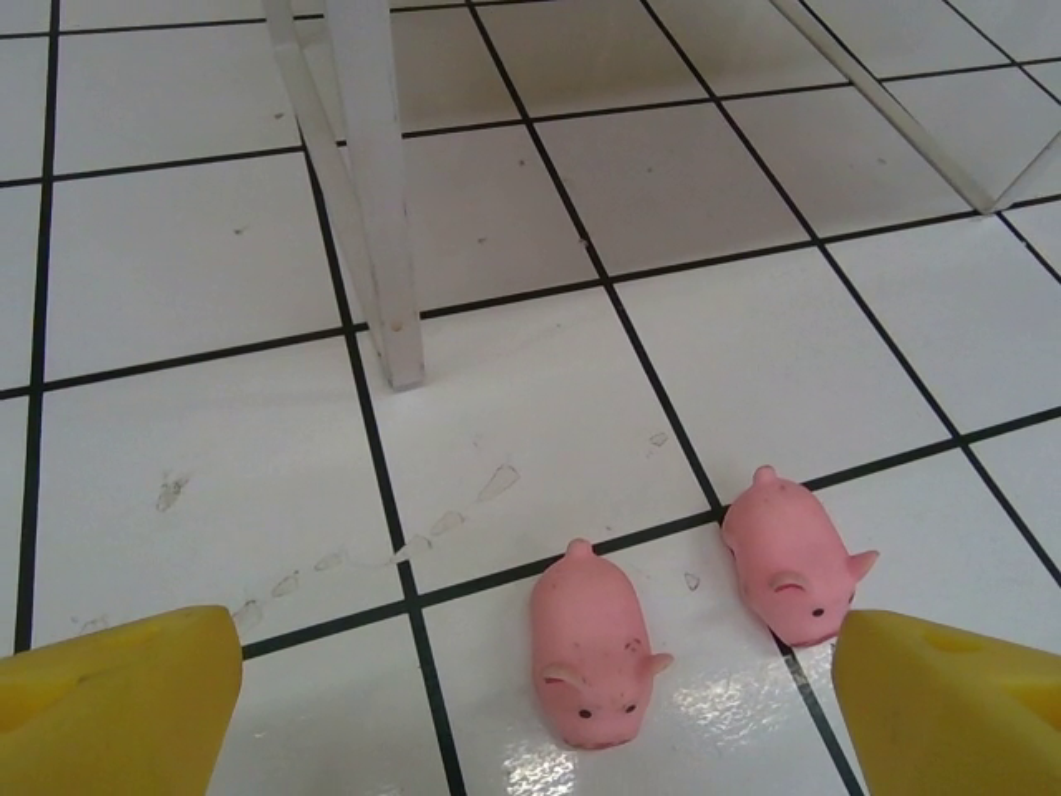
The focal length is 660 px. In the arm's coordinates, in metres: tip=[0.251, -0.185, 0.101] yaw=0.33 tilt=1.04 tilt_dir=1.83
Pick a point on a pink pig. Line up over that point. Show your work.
Pink pig: at (594, 662)
Where the gripper would land: (490, 723)
Offset right in the picture ~ 0.023 m
Offset up in the picture ~ 0.011 m
Picture right, in the arm's axes = (cos(yaw), sin(yaw)) = (cos(0.33), sin(0.33)) = (0.946, 0.324)
Picture up, in the arm's axes = (-sin(yaw), cos(yaw)) = (-0.324, 0.946)
Move = offset right * picture right + offset up * picture up = 0.023 * (0.946, 0.324) + 0.011 * (-0.324, 0.946) = (0.018, 0.018) m
New position = tip + move = (0.251, -0.185) + (0.018, 0.018) = (0.269, -0.167) m
Distance to move = sqrt(0.018**2 + 0.018**2) = 0.025 m
Lined up to begin with (within 0.02 m)? 0.025 >= 0.02, so no
